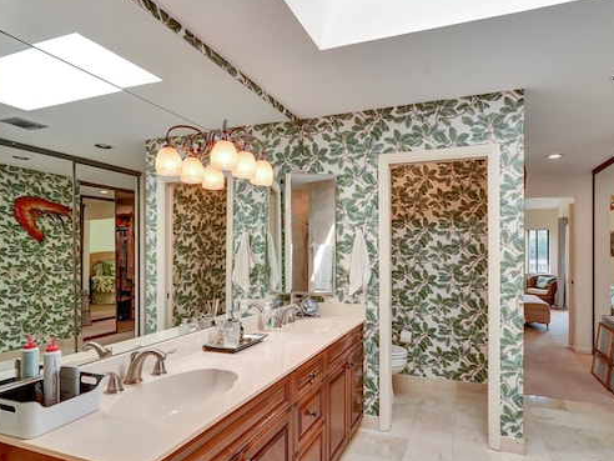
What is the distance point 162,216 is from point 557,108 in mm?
2899

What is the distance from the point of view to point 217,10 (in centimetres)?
169

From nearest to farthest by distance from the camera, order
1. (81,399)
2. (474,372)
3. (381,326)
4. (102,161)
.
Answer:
(81,399)
(102,161)
(381,326)
(474,372)

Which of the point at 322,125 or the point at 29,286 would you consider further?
the point at 322,125

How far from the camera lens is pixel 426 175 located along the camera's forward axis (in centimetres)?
366

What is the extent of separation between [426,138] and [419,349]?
2112 mm

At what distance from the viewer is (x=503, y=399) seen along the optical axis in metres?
2.36

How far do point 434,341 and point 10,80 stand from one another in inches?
138

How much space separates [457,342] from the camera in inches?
133

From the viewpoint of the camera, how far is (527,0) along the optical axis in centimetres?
156

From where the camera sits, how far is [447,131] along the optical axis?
2.56 meters

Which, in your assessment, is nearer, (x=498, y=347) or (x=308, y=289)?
(x=498, y=347)

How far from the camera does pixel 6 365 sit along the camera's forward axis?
1.31m

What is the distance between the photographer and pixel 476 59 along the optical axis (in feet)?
6.53

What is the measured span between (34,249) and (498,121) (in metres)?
2.67

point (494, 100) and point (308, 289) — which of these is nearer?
point (494, 100)

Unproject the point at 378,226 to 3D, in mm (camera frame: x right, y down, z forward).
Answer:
(568, -27, 2759)

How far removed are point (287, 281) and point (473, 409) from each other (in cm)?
196

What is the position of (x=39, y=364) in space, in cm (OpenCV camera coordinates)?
(-90, 46, 132)

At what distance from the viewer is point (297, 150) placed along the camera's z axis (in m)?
3.04

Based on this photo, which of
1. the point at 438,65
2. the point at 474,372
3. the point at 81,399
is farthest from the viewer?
the point at 474,372

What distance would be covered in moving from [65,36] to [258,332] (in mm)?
1796

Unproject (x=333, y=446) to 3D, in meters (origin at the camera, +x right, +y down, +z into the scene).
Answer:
(0.17, 1.33, 2.17)
